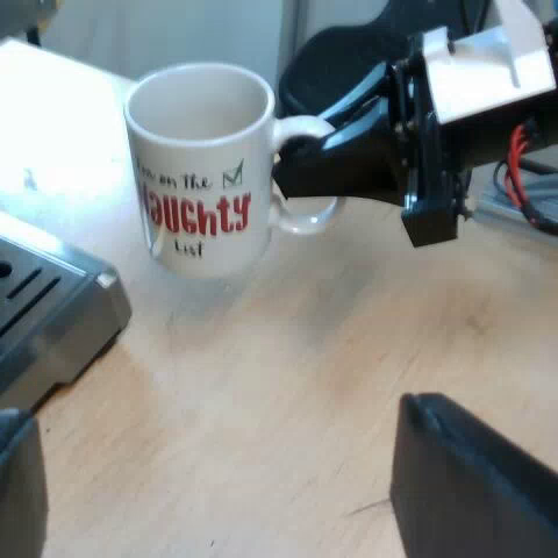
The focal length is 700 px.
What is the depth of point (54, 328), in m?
0.435
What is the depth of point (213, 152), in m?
0.350
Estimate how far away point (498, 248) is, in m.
0.579
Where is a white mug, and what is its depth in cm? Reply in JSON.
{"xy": [198, 167], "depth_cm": 35.6}
